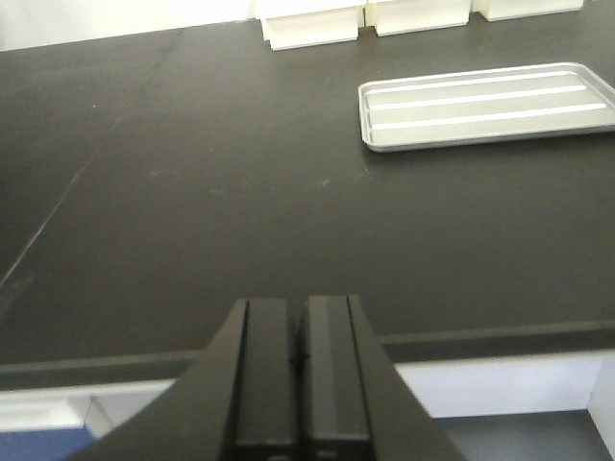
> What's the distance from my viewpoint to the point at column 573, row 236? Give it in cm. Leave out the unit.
31.7
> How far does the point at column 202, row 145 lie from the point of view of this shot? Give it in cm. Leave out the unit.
49.7
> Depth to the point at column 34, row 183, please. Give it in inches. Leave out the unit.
18.9
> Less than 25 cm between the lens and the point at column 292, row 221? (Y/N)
N
